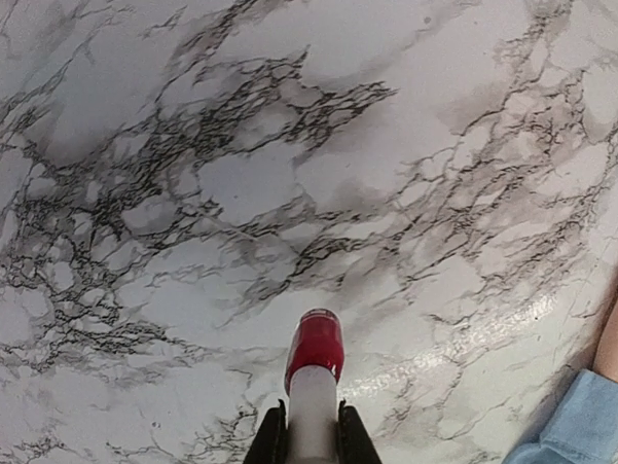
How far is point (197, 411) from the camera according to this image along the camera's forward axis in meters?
0.21

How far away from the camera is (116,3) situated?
0.622ft

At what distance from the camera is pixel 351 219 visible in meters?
0.19

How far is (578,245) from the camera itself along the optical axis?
18.6 centimetres

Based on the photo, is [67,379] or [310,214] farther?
[67,379]

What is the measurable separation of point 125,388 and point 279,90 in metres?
0.23

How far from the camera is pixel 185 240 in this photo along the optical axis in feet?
0.66

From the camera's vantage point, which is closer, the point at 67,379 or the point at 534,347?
the point at 534,347

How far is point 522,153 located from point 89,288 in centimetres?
29.9

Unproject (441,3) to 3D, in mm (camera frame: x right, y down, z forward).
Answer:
(85, -147, 179)

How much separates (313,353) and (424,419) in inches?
5.44

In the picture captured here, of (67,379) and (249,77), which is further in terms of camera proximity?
(67,379)

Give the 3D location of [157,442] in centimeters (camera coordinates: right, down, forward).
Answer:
(-11.6, 16.1, 21.5)

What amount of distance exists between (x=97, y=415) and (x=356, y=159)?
0.27 metres

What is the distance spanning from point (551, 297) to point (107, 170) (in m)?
0.31

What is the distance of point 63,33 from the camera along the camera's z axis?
0.19 meters

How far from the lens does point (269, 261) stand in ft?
0.65

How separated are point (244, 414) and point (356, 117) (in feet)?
0.66

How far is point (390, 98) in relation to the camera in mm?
187

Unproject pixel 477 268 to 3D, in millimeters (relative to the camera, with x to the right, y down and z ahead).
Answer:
(101, 21, 192)

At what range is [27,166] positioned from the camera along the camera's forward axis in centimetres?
20.3
